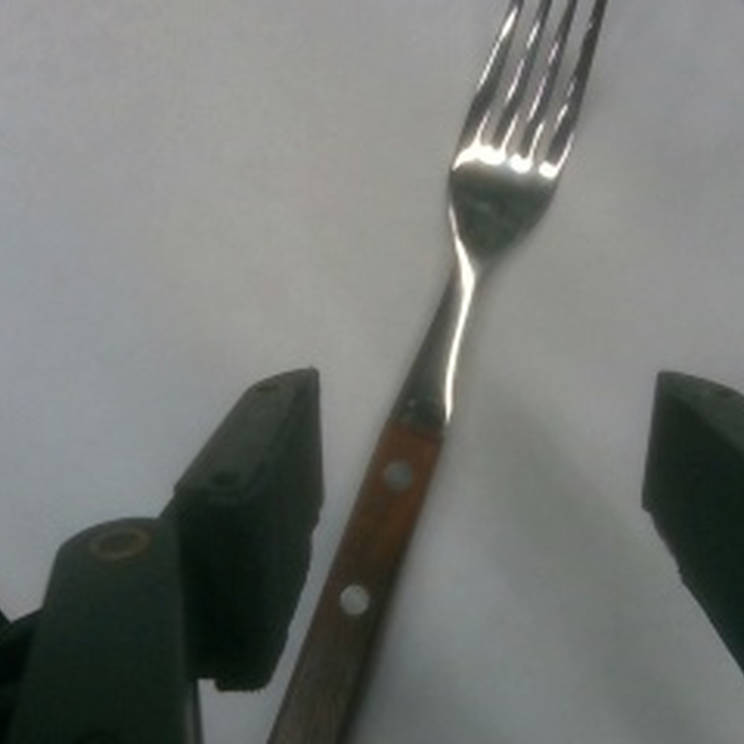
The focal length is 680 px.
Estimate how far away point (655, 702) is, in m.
0.142
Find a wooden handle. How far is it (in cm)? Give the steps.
Position in the image: (330, 671)
Endpoints: (329, 580), (387, 601)
Size in the image = √((387 − 329)² + (601 − 580)²) = 62 px
Real size ≈ 1.3 cm
Distance from the camera = focal length × real size ÷ size in the image = 680 × 1.3 ÷ 62 = 14.3 cm
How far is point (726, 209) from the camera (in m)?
0.150
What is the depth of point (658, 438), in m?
0.098
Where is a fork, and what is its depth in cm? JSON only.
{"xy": [519, 131], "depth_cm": 15.3}
